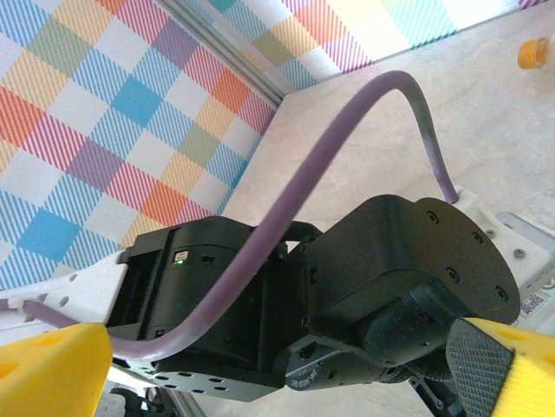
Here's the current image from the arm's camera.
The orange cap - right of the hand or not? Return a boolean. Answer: True
